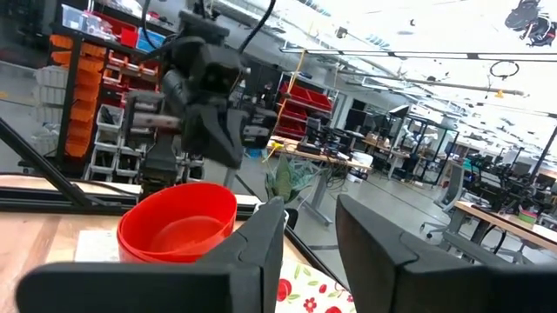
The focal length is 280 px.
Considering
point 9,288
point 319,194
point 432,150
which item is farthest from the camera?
point 432,150

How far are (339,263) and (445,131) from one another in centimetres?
427.9

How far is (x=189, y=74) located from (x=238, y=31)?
5.421 m

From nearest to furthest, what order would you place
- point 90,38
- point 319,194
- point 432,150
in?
point 90,38
point 319,194
point 432,150

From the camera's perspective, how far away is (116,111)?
2.325 m

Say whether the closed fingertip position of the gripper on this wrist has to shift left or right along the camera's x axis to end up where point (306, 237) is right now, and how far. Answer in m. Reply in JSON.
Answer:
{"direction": "right", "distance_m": 0.250}

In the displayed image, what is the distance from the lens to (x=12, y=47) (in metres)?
3.957

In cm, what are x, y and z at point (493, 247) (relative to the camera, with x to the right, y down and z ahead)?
(207.4, 87.3, 269.9)

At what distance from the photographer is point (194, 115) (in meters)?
0.299

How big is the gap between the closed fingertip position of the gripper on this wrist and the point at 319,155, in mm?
2766

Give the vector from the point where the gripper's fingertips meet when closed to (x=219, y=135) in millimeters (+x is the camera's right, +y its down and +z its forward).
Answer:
(-74, -42, 190)

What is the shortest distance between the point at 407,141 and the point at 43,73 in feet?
18.584

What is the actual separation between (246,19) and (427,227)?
459.4cm

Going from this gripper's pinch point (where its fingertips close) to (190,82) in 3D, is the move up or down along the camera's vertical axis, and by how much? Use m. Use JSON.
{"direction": "up", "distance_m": 0.110}

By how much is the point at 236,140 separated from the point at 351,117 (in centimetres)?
566.5

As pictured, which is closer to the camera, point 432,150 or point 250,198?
point 250,198

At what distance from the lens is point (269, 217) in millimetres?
84

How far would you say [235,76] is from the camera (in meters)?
0.330

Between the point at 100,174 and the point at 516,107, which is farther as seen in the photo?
the point at 516,107

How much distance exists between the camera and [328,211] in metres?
3.424

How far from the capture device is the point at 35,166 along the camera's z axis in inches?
22.23

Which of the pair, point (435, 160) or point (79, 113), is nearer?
point (79, 113)

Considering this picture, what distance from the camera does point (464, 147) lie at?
528.3cm

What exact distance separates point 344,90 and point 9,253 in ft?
18.863

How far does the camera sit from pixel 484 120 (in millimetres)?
5143

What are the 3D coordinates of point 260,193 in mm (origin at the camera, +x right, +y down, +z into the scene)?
(-222, 418, 3261)

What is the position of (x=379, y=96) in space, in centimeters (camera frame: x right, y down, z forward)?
(202.3, -125.2, 572.4)
